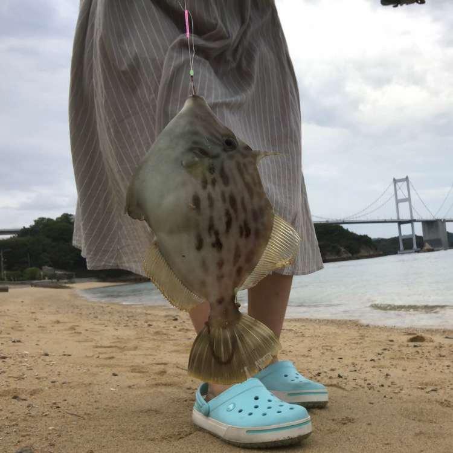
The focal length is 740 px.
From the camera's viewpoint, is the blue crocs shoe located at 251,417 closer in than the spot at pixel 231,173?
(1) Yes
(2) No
2
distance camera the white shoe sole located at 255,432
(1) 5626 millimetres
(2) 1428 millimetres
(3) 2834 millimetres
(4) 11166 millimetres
2
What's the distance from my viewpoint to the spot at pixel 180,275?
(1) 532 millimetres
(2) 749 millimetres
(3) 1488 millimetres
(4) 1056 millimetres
4
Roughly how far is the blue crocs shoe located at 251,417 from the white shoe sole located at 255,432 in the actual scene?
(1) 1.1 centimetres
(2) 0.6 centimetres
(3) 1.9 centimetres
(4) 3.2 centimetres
4
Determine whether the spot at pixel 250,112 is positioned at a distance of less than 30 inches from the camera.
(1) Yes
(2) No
2
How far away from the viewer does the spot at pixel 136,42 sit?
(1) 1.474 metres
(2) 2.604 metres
1
